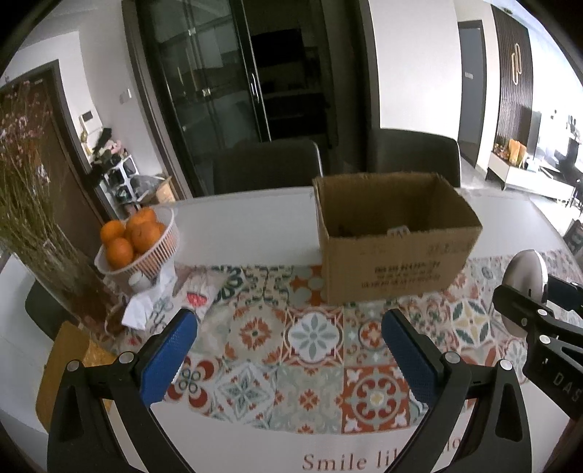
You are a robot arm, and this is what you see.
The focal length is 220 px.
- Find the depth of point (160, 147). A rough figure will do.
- 138 cm
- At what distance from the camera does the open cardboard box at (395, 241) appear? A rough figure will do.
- 24 cm
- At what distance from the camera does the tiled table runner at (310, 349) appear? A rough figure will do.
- 31 cm
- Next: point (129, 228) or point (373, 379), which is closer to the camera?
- point (373, 379)
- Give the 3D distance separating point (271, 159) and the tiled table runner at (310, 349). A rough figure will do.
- 56 cm
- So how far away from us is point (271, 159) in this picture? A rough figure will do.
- 66 cm
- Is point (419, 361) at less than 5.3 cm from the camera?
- no
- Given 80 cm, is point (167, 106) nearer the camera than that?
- no
